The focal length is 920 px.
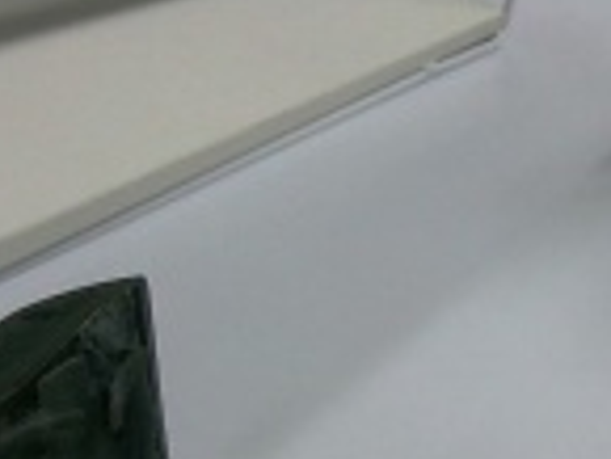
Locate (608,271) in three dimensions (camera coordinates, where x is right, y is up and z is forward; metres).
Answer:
(0.098, -0.013, 0.284)

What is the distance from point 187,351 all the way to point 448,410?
0.067m

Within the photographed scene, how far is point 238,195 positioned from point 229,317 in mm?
55

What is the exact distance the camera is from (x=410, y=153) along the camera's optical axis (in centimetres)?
32.6

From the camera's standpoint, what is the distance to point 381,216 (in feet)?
0.965

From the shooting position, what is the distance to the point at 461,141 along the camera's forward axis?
33.6 centimetres

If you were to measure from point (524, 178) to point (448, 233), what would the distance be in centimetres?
4.9

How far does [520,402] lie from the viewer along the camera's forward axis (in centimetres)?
23.5

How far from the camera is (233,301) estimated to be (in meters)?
0.256

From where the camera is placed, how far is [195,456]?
21.3 centimetres

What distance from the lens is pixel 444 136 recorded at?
338 millimetres

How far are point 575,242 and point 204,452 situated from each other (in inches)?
5.72

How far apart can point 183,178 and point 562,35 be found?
0.219m

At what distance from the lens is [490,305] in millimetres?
265

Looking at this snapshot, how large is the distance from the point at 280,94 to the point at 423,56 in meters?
0.073

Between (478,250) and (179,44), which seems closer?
(478,250)

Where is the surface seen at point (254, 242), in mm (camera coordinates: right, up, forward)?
(-14, -4, 277)

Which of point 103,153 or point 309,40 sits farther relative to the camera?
point 309,40

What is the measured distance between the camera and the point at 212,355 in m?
0.238

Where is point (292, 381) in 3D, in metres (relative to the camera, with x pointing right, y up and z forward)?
(-0.003, -0.038, 0.234)
